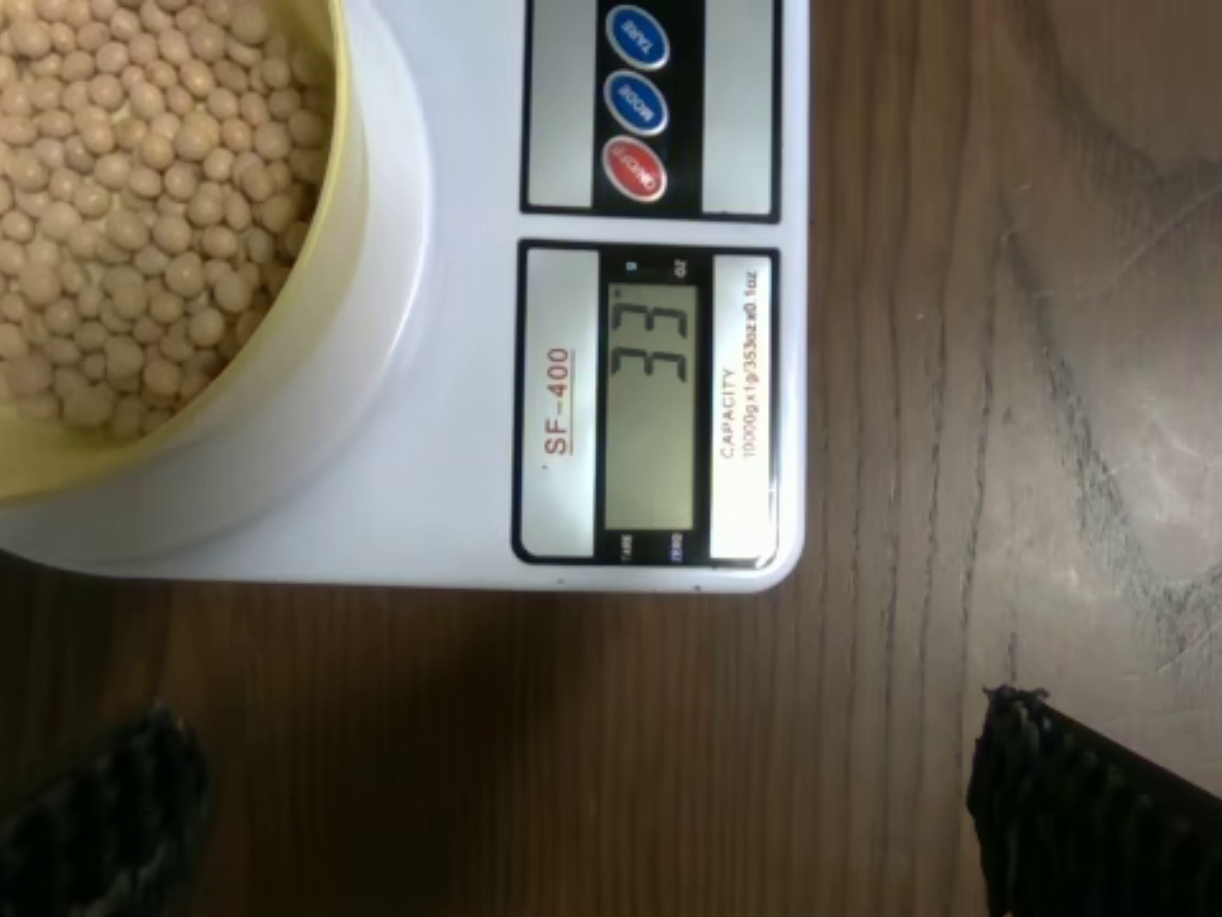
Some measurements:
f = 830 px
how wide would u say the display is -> 1.8 centimetres
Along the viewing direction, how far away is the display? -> 17.6 centimetres
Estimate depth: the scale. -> 17.4 centimetres
